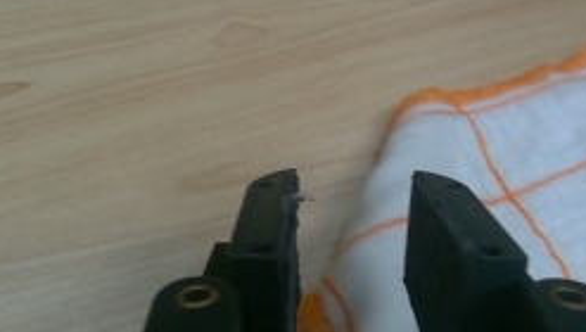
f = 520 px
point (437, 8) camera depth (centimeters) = 21.9
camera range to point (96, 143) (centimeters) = 16.1
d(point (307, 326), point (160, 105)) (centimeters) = 8.7
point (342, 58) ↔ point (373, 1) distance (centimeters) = 3.8
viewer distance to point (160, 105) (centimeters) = 17.3
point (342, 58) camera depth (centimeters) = 19.5
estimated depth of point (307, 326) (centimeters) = 13.4
